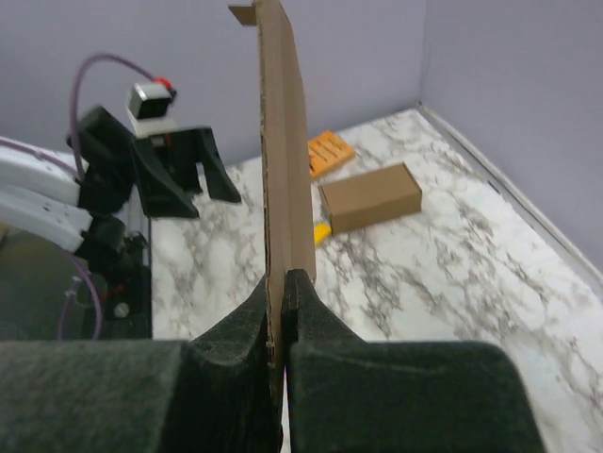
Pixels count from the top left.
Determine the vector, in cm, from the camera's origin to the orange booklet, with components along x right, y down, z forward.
(6.3, -17.8, 86.2)
